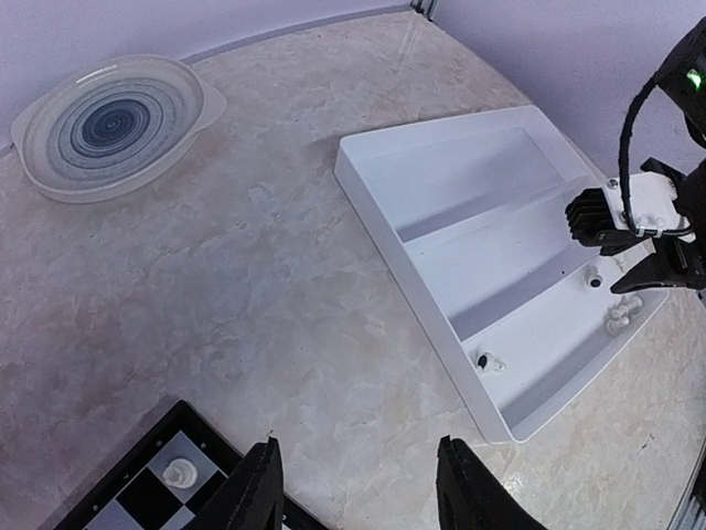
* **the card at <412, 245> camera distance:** Card not found
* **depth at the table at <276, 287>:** 11 in
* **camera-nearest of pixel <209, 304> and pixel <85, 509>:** Pixel <85, 509>
